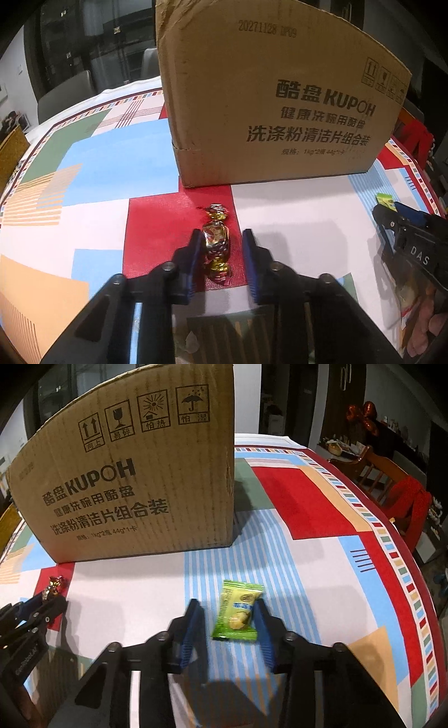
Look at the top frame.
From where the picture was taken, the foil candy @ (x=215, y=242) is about 4 in away.
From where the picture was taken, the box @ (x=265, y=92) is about 3 in away.
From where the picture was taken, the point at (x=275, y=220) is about 5 in away.
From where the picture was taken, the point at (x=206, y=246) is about 4 in away.
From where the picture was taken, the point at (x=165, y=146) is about 8 in away.
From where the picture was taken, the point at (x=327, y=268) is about 4 in away.
